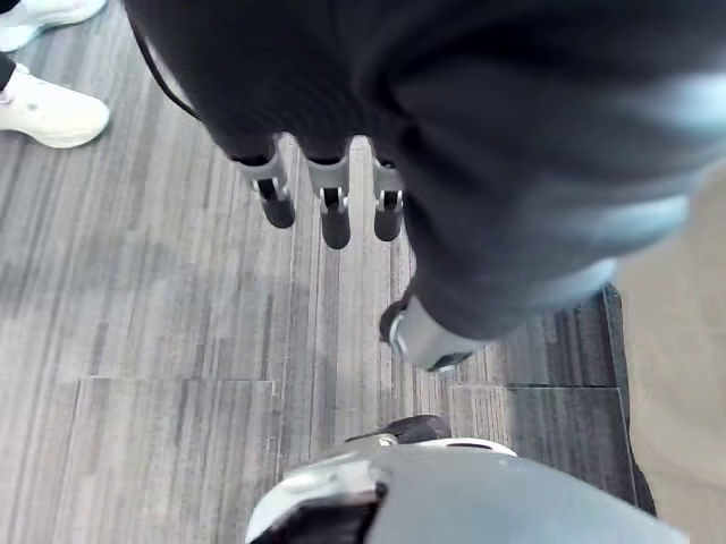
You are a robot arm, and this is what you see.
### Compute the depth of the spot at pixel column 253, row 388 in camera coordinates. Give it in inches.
21.6

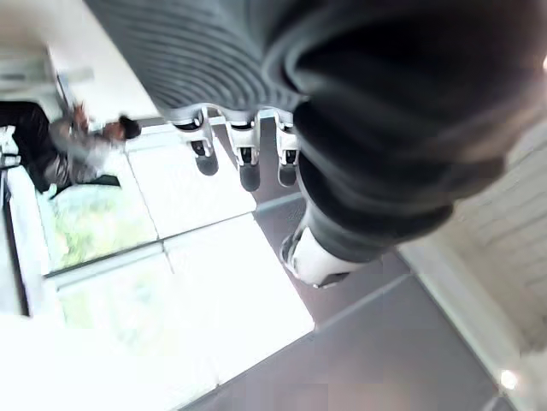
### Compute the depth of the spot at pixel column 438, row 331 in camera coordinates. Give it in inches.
95.0

